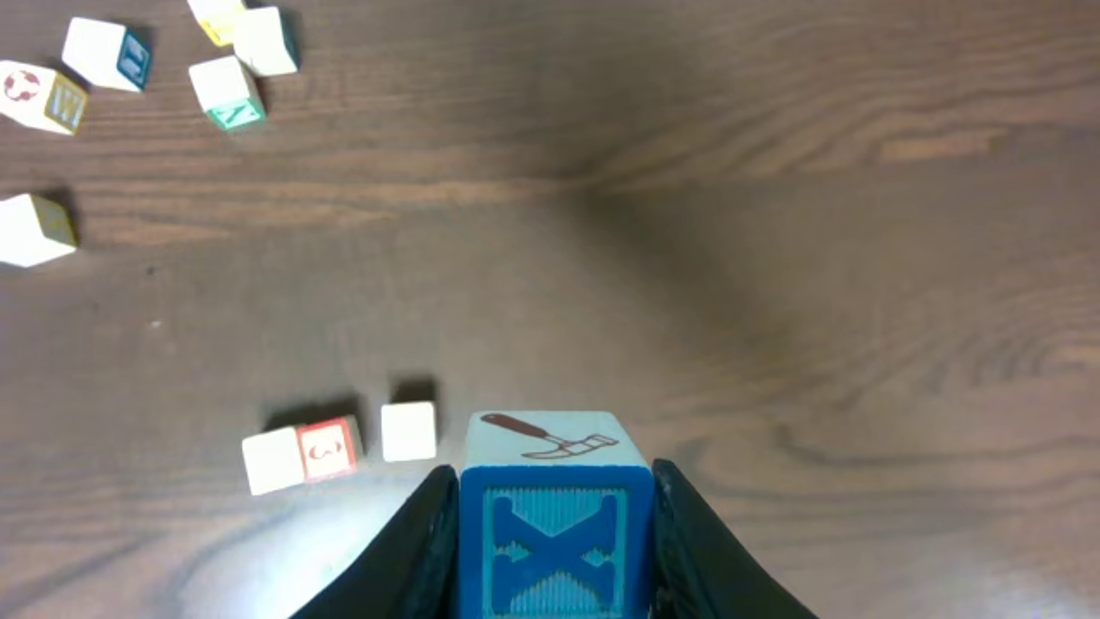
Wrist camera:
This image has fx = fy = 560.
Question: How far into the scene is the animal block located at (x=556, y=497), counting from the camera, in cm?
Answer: 8.0cm

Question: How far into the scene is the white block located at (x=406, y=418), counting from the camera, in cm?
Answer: 33.3cm

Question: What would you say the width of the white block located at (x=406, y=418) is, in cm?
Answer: 3.1cm

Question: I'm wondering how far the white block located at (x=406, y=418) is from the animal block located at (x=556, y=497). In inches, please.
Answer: 10.6in

